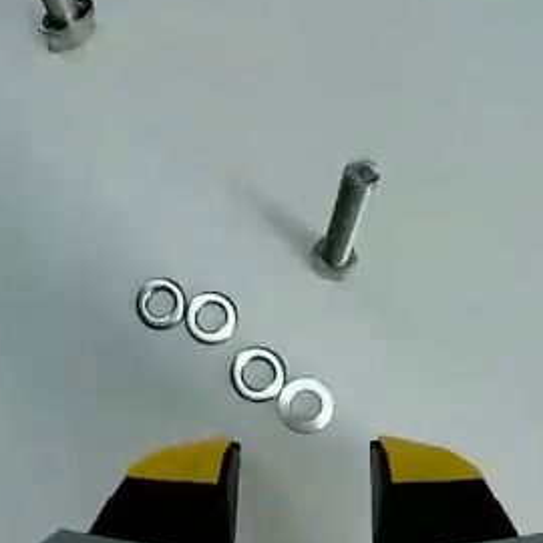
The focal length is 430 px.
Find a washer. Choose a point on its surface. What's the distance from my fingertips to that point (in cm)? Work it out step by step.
Where the fingertips would meet: at (323, 429), depth ~ 12.8 cm
Washer: at (304, 425), depth ~ 13.7 cm
Ahead = object depth - fingertip depth = 13.7 - 12.8 = 0.9 cm
Right of the fingertips ~ -0.6 cm
Down from the fingertips ~ 0.2 cm
Straight-line distance = sqrt(ahead**2 + right**2 + down**2) = sqrt(0.9**2 + (-0.6)**2 + 0.2**2) = 1.1 cm
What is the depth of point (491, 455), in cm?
13.2
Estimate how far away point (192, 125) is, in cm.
18.3
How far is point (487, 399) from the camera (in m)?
0.140
